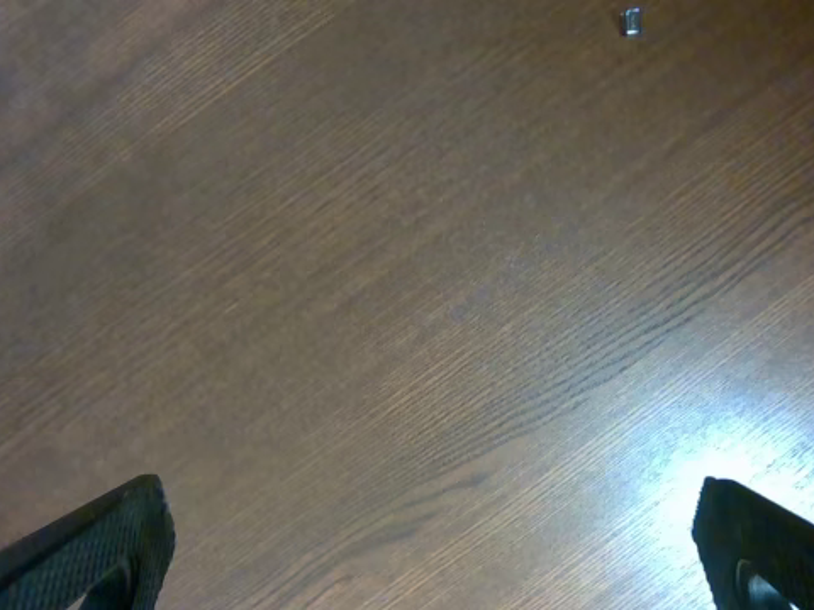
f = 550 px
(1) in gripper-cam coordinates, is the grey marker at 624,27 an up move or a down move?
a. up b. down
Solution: a.
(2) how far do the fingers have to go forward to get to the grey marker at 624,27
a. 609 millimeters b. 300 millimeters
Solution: b.
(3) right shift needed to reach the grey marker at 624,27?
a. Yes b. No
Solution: a.
